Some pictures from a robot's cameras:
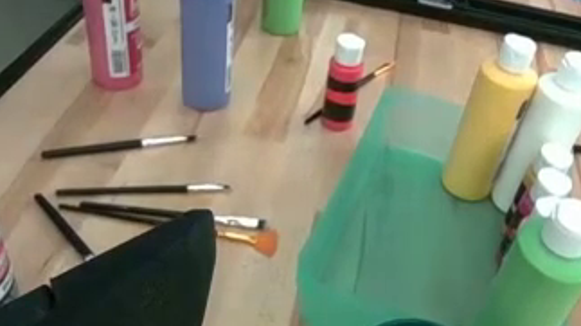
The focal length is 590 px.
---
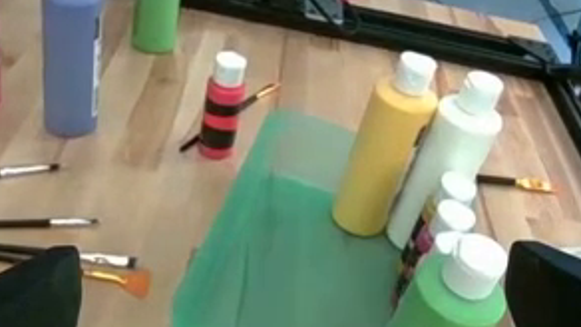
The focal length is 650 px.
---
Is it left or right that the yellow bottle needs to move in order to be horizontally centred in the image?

left

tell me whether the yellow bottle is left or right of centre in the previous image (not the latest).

right

